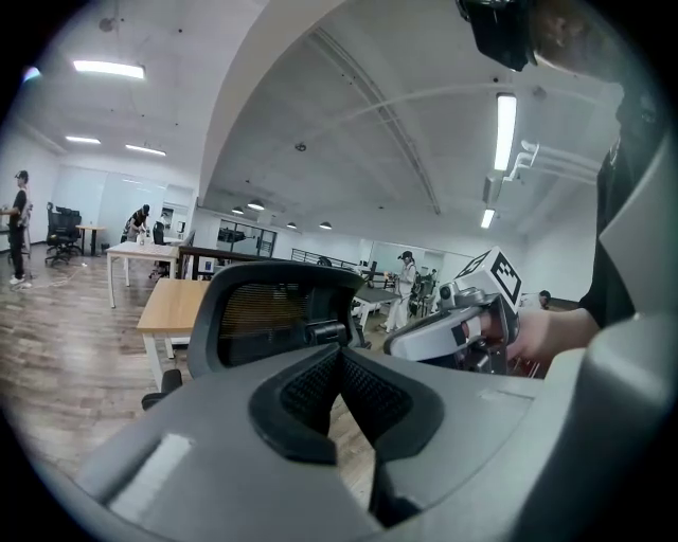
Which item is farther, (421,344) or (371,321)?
(371,321)

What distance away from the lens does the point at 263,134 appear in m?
2.702

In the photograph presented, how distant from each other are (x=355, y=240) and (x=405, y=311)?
347.5 cm

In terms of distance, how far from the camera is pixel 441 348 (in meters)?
0.134

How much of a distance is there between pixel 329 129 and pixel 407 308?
12.624ft

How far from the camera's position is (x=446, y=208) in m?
4.450

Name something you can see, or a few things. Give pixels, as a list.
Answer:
- light wood desk [175, 301]

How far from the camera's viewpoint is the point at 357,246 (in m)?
5.801

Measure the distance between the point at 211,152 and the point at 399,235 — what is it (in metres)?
5.472

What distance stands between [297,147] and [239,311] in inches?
122.22

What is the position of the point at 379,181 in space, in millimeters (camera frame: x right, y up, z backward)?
(1148, 2504, -4118)

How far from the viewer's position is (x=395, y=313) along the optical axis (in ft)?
9.925

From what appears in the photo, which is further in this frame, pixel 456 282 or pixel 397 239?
pixel 397 239

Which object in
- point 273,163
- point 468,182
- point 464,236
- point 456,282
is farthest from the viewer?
point 464,236

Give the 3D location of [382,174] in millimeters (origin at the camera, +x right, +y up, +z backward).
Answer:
(1135, 2488, -3712)

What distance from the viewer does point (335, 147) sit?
9.882 feet

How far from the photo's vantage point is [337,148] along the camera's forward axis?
3032mm

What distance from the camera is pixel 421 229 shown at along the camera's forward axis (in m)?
5.141
